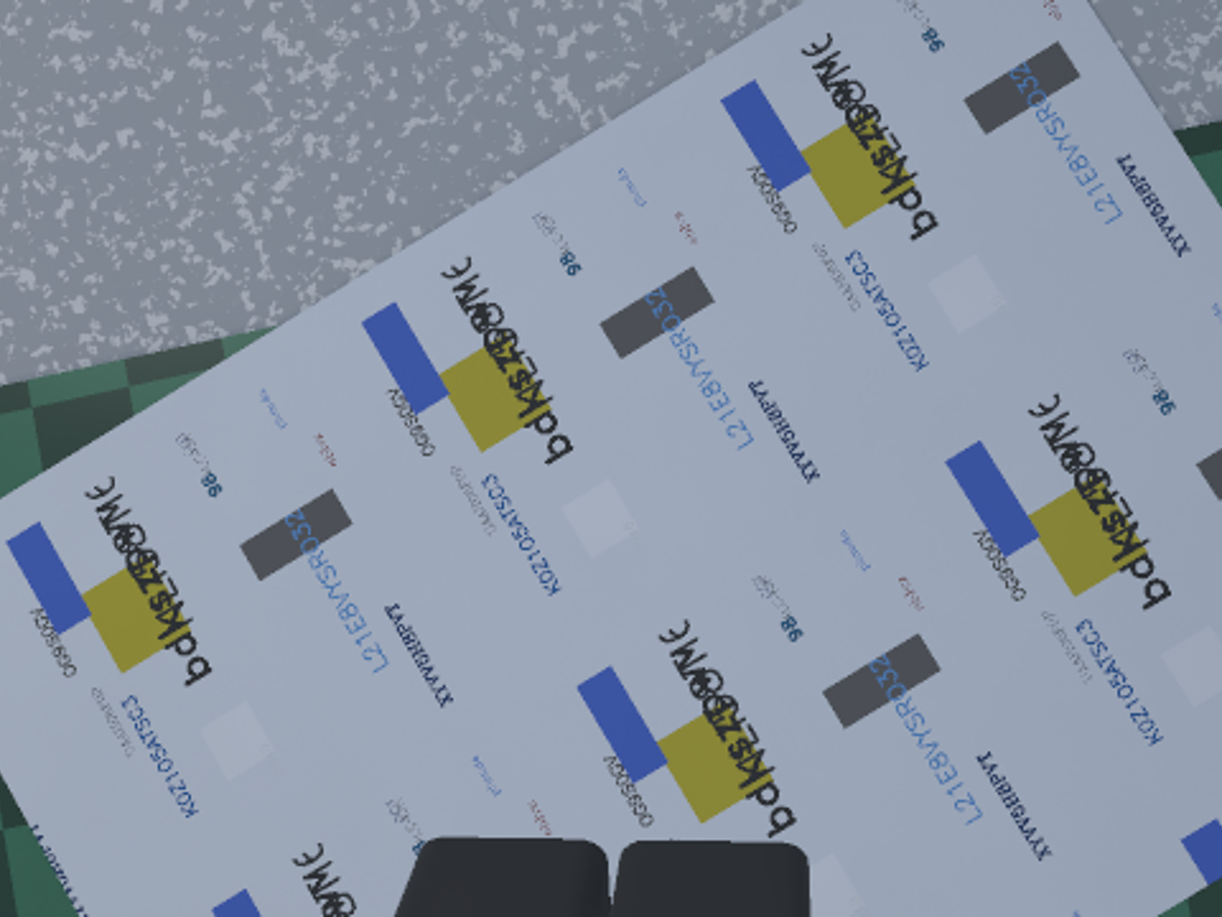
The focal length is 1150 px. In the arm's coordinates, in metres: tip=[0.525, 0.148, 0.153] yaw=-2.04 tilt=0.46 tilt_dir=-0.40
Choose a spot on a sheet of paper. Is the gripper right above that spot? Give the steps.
Sheet of paper: pixel (744, 523)
Where the gripper would land: (749, 641)
Error right in the image ≈ -0.002 m
Error up in the image ≈ 0.026 m
Image right, in the arm's axes = (cos(yaw), sin(yaw)) = (cos(-2.04), sin(-2.04)) = (-0.452, -0.892)
Image up, in the arm's axes = (-sin(yaw), cos(yaw)) = (0.892, -0.452)
Move = error right × image right + error up × image up = -0.002 × (-0.452, -0.892) + 0.026 × (0.892, -0.452) = (0.024, -0.010) m
Target = tip + move = (0.525, 0.148) + (0.024, -0.010) = (0.549, 0.138) m
Length of the move = √(0.024² + (-0.010)²) = 0.026 m
Lined up (within 0.02 m)? 0.026 ≥ 0.02, so no
